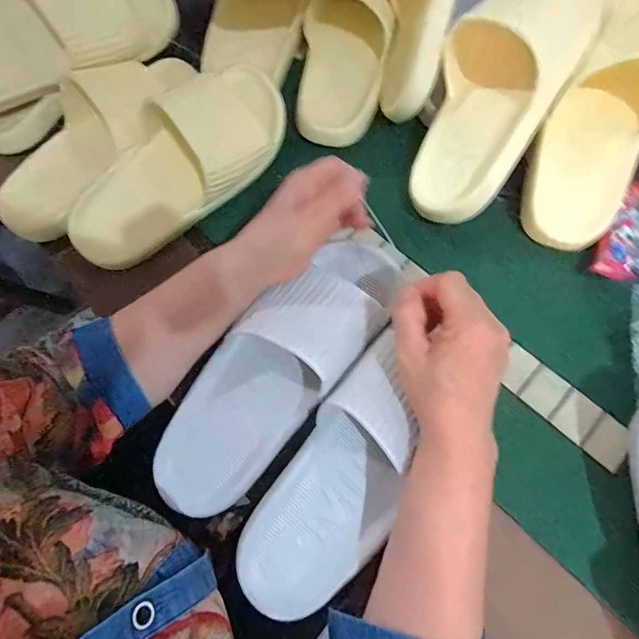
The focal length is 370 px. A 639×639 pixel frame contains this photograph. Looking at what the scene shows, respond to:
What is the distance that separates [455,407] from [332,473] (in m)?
0.121

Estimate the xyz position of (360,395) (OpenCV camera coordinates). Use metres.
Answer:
(0.030, 0.054, 0.265)

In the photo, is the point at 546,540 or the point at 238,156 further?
the point at 238,156

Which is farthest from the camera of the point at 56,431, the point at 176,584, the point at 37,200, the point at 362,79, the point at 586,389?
the point at 362,79

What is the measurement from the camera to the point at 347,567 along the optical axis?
0.281 metres

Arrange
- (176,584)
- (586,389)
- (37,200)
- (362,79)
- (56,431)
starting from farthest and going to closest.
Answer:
(362,79) > (37,200) > (586,389) > (56,431) > (176,584)

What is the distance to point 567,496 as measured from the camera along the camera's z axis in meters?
0.302

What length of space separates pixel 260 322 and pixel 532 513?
0.274 metres

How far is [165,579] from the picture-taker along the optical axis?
23.5 centimetres

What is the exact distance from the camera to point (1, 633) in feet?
0.578

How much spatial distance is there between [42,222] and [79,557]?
1.005 ft

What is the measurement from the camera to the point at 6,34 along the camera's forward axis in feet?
1.328

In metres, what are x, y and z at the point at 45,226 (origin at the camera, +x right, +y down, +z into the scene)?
(-0.273, -0.092, 0.368)

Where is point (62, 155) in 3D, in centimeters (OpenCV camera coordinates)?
(-27.3, -17.4, 39.3)

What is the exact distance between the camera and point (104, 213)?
365 millimetres

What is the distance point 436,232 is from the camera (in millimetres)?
386

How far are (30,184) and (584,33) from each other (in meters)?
0.542

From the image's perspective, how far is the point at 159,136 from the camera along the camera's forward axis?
14.31 inches

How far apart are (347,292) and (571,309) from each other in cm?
21.6

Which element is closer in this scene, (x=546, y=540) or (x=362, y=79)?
(x=546, y=540)

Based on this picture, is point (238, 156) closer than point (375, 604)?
No

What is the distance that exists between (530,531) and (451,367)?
18.7 centimetres

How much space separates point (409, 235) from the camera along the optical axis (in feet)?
1.270
